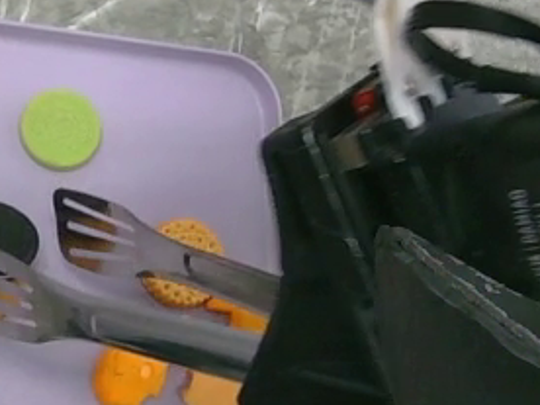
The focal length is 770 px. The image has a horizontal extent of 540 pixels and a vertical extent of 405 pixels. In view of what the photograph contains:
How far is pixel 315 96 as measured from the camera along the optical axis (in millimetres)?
502

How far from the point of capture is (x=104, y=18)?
441mm

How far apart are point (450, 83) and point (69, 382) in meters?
0.26

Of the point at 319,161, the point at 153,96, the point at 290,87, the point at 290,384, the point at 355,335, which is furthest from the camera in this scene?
the point at 290,87

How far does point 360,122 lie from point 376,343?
0.205 ft

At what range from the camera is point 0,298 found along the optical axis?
1.077 ft

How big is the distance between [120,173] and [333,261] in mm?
235

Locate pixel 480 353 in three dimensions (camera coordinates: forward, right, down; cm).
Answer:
(10.1, 2.6, 1.9)

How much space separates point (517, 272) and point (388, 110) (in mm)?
52

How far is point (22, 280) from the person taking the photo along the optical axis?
1.024 feet

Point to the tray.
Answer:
(147, 94)

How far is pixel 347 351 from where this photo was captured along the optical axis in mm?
233

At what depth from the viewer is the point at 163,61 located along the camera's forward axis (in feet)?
1.48

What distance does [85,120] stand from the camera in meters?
0.41

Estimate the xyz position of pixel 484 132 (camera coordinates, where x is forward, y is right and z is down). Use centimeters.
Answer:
(20.7, 5.6, -1.9)

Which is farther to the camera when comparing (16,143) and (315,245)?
(16,143)

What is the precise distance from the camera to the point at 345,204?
0.20 metres
